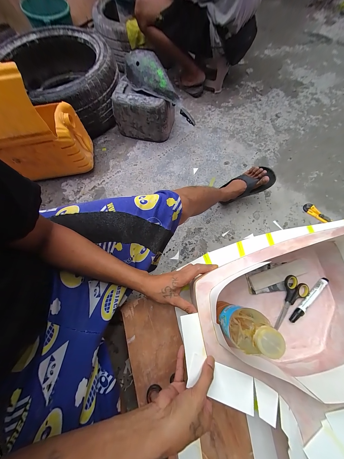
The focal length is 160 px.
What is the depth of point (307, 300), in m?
0.37
